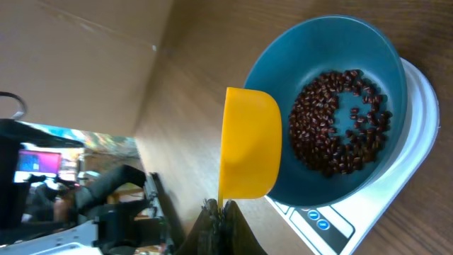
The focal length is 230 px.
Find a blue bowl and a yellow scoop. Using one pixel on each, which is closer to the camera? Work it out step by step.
Blue bowl: pixel (335, 42), depth ≈ 21.7 cm
Yellow scoop: pixel (250, 152), depth ≈ 9.4 cm
Comparison: 9.4 < 21.7
Closer: yellow scoop
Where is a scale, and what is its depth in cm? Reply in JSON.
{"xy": [333, 227], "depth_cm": 24.3}
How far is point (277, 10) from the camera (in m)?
0.392
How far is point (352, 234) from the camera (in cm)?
22.6
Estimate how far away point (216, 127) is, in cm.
48.7
